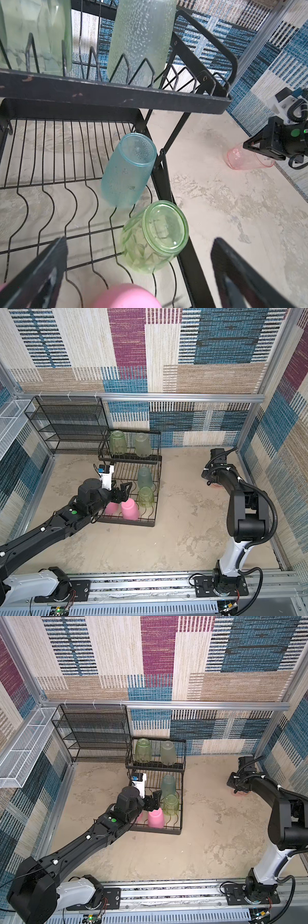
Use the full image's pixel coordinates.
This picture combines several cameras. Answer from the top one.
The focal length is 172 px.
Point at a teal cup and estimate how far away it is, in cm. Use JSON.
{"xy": [128, 171], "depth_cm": 24.3}
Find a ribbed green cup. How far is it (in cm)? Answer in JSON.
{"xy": [155, 237], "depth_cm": 21.1}
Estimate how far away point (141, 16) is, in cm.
16.7
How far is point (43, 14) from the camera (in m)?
0.15
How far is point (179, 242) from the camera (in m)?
0.21
